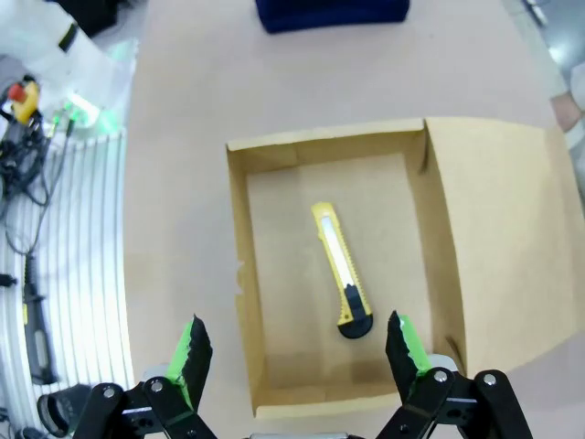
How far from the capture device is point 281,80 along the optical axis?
0.323m

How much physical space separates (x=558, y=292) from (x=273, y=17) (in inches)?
16.54

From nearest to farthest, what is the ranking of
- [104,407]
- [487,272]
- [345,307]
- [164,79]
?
[104,407]
[487,272]
[345,307]
[164,79]

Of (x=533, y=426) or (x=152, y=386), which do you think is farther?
(x=533, y=426)

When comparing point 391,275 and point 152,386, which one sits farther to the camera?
point 391,275

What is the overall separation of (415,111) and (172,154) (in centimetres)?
25.7

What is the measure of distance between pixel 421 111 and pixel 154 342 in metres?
0.370

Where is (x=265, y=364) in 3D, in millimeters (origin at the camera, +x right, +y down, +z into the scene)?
(-25, 129, 294)

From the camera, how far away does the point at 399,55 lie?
1.074 ft

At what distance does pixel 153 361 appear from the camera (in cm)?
30.4

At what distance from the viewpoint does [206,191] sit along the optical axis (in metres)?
0.315

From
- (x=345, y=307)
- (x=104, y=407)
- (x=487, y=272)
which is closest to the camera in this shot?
(x=104, y=407)

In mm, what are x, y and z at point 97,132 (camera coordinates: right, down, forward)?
(-217, -106, 316)

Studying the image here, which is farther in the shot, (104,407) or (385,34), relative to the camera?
(385,34)

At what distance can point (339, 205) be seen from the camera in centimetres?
31.4

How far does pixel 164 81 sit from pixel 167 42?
0.178ft

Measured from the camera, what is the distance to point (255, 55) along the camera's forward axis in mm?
324

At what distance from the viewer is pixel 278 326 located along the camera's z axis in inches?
12.04

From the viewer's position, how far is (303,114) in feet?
1.054

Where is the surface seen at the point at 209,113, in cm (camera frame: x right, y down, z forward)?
(-8.4, -11.6, 31.9)

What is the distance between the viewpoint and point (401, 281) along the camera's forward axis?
0.309m

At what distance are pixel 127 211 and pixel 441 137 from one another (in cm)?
30.1

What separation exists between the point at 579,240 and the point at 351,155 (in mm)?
274
